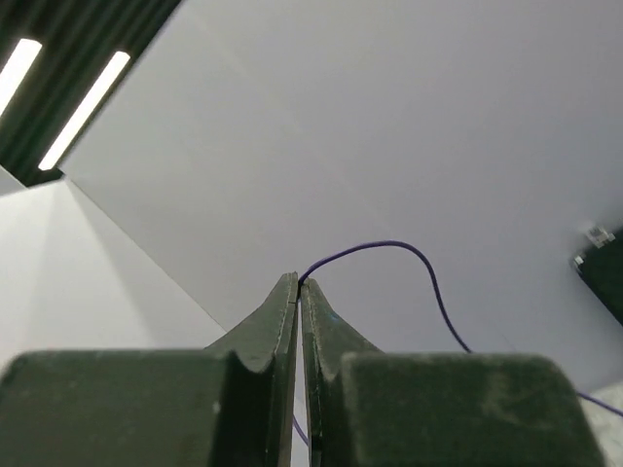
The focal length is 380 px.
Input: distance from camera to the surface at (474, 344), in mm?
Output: 708mm
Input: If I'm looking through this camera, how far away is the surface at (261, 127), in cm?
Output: 65.3cm
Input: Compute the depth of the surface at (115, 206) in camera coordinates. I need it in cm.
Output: 74.5cm
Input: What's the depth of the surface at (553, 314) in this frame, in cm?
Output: 66.3cm
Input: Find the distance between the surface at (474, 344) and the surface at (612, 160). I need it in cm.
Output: 37.8cm
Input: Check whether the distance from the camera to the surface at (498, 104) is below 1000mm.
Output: yes
